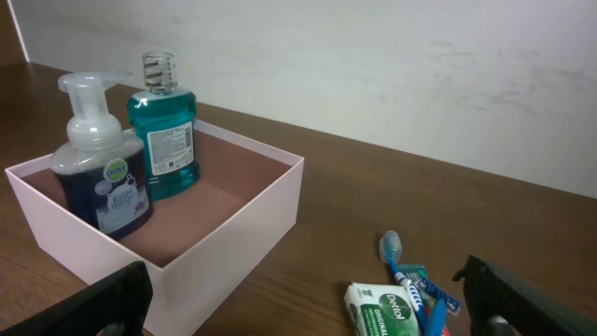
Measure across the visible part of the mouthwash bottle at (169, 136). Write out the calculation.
True size ≈ 17.2 cm
Edge pixels: (147, 53), (184, 189)
Size in the image = √((184 − 147)² + (189 − 53)²) = 141 px
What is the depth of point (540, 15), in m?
0.44
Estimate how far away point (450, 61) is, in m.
0.51
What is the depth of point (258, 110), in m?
0.68
